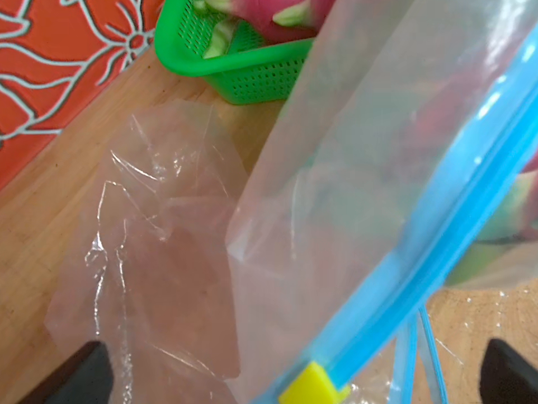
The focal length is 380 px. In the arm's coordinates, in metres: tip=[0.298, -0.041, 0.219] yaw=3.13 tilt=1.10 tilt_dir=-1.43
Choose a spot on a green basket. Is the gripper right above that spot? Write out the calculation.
Green basket: pixel (259, 78)
Where the gripper would land: (375, 400)
Error right in the picture ≈ -0.075 m
Error up in the picture ≈ 0.253 m
Picture right, in the arm's axes = (cos(yaw), sin(yaw)) = (cos(3.13), sin(3.13)) = (-1.000, 0.012)
Picture up, in the arm's axes = (-sin(yaw), cos(yaw)) = (-0.012, -1.000)
Move = error right * picture right + error up * picture up = -0.075 * (-1.000, 0.012) + 0.253 * (-0.012, -1.000) = (0.072, -0.254) m
New position = tip + move = (0.298, -0.041) + (0.072, -0.254) = (0.370, -0.295) m
Length of the move = sqrt(0.072^2 + (-0.254)^2) = 0.264 m
Lined up (within 0.02 m)? 0.264 >= 0.02, so no
